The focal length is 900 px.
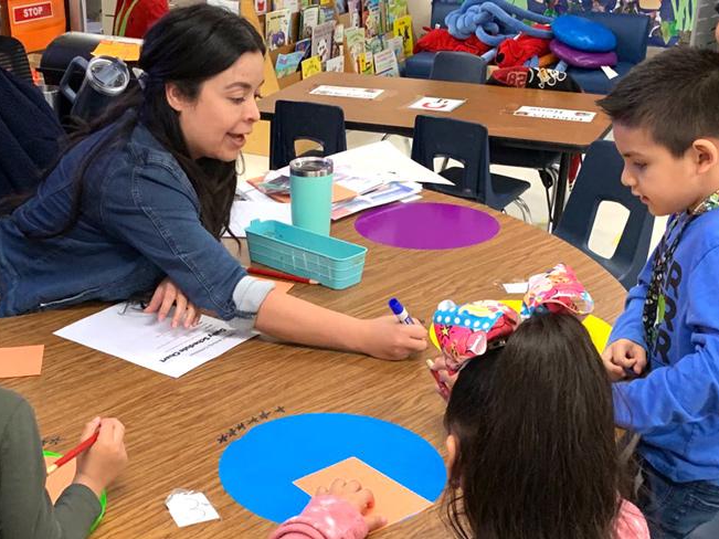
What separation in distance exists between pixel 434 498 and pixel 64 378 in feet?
2.11

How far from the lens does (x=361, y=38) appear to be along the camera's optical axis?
251 inches

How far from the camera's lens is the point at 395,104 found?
147 inches

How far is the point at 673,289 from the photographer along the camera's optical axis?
1.44 metres

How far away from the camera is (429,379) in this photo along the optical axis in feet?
4.87

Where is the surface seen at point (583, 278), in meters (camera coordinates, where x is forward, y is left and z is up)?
(1.83, -0.46, -0.02)

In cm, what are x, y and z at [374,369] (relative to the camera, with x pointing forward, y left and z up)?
(151, -3, -17)

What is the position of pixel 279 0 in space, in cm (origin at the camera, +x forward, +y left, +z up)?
(548, 49, 164)

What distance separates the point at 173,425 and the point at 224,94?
2.09ft

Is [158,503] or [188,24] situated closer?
[158,503]

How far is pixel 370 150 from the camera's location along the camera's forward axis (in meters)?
2.63

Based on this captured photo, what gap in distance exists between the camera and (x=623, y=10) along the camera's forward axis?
6505mm

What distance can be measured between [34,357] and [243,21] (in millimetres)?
712

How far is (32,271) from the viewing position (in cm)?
174

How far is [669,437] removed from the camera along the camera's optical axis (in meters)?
1.42

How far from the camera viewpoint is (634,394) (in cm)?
135

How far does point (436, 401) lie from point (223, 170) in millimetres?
695

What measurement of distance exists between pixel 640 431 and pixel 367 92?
2.79 meters

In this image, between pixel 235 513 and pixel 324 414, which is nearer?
pixel 235 513

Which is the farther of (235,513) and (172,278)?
(172,278)

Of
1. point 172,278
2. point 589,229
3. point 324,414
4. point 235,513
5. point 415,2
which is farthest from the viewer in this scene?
point 415,2

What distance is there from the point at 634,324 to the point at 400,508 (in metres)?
0.60

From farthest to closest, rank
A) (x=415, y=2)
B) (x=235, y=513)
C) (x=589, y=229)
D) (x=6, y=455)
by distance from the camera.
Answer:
(x=415, y=2), (x=589, y=229), (x=235, y=513), (x=6, y=455)
